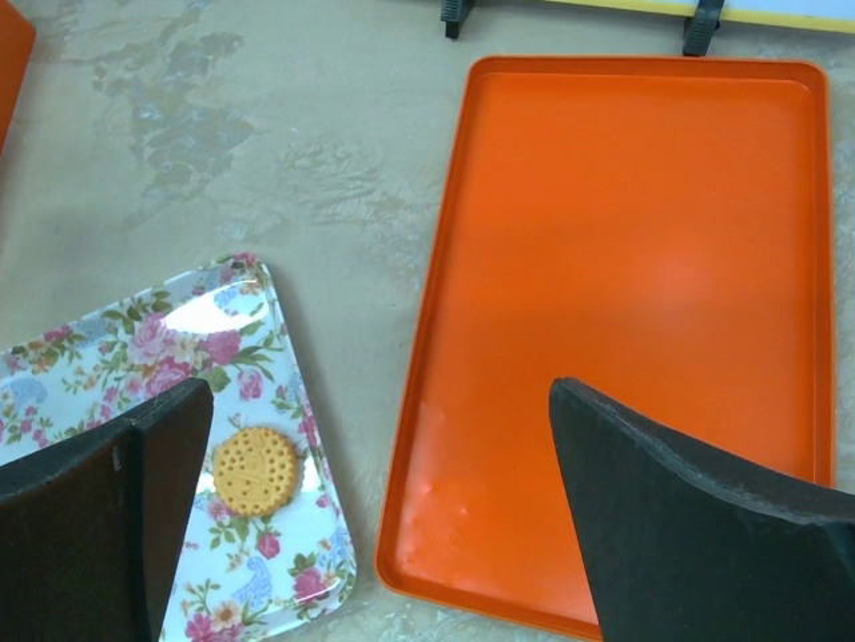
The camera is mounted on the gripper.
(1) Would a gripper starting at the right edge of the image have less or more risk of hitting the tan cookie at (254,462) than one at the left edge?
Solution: Less.
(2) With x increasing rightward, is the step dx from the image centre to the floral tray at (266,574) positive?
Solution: No.
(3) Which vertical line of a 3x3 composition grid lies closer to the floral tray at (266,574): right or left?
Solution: Left.
